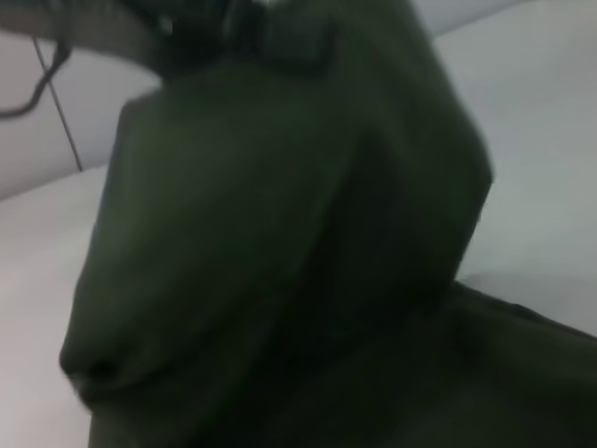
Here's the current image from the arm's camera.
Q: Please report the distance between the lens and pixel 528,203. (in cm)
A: Somewhere near 49.0 cm.
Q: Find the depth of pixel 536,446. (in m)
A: Pixel 536,446 sits about 0.283 m away.
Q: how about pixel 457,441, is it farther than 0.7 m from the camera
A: No
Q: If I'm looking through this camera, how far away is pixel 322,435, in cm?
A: It's about 31.8 cm away.
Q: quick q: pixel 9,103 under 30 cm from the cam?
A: No
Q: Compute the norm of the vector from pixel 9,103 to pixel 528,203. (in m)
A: Looks like 0.535 m.
